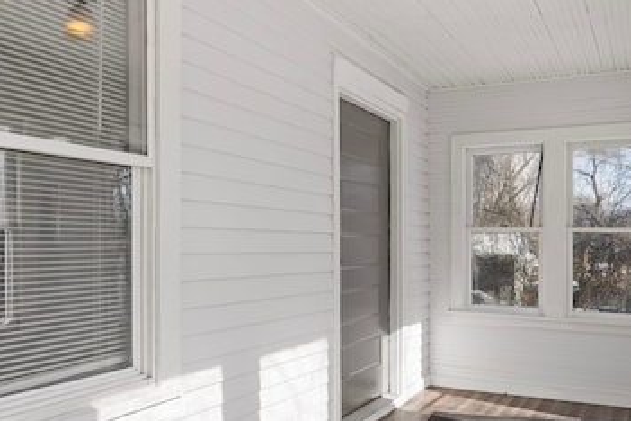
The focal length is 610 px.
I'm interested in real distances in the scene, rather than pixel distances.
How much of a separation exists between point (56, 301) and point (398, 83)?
3350 mm

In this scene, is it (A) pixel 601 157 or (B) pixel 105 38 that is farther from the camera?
(A) pixel 601 157

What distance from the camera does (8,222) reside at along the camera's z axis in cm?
213

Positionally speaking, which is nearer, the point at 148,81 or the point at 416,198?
the point at 148,81

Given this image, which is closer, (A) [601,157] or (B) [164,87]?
(B) [164,87]

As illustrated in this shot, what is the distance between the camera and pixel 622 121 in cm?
467

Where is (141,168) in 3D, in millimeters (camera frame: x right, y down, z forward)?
(-685, -161, 2596)

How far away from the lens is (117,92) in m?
2.55

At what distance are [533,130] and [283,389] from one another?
10.2 feet

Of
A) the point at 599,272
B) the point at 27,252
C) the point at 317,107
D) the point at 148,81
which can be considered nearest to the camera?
the point at 27,252

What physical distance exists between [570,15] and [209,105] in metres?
2.30

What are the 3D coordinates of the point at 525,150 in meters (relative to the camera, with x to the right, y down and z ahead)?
(1.82, -0.52, 5.13)

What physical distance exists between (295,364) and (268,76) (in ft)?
5.22

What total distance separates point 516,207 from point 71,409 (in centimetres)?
398

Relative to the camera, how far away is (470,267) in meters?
5.32

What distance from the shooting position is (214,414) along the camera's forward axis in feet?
9.39

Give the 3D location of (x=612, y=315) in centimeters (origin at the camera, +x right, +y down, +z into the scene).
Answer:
(243, 85, 467)

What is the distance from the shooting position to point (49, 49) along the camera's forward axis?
2.31 meters

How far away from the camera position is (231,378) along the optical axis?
298 cm

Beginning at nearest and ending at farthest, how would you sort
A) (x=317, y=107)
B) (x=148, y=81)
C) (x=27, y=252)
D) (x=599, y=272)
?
1. (x=27, y=252)
2. (x=148, y=81)
3. (x=317, y=107)
4. (x=599, y=272)

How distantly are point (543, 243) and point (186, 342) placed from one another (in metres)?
3.37

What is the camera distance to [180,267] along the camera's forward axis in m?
2.69

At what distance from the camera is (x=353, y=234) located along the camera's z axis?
4.34 meters
